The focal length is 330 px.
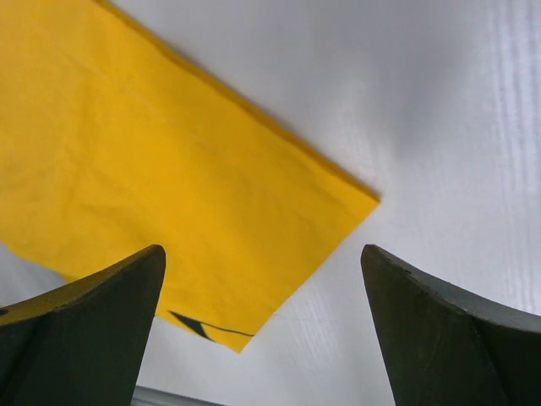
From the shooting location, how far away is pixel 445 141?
0.17 meters

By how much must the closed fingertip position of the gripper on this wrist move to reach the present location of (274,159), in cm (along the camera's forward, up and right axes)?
(6.3, 5.0, 0.6)

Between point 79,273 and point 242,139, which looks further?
point 79,273

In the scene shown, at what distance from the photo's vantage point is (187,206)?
0.26 meters

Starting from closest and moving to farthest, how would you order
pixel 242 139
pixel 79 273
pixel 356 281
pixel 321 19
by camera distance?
pixel 321 19 → pixel 242 139 → pixel 356 281 → pixel 79 273

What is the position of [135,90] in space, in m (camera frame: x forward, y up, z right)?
(0.226, 0.079, -0.093)

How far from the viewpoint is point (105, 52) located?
21.9 cm

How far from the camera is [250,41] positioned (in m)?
0.18

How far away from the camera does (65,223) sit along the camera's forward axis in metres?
0.35

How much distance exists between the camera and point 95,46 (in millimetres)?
220

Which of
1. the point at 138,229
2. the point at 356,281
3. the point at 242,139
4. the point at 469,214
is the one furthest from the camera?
the point at 138,229

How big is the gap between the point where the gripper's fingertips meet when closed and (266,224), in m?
0.09

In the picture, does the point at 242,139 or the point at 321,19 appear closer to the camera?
the point at 321,19

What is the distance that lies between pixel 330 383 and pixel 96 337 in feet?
0.93

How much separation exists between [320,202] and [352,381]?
189 mm

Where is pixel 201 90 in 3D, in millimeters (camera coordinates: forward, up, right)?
(207, 72, -43)

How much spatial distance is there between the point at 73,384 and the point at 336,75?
0.548 feet

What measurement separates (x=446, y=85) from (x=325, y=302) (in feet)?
0.57

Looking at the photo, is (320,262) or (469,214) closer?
(469,214)

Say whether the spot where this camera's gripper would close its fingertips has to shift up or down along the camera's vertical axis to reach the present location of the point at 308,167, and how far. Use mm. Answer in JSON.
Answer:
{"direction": "up", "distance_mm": 44}

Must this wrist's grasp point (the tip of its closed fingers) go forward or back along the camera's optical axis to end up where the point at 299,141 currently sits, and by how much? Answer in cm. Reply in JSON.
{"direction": "forward", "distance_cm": 5.1}

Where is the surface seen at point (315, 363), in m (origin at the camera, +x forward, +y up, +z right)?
(0.309, -0.147, 0.042)

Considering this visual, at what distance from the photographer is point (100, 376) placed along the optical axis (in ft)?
0.30

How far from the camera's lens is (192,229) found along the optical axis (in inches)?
10.85

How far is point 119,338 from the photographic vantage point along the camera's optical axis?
10.5 cm

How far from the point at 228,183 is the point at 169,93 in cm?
7.1

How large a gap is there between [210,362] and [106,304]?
1.083ft
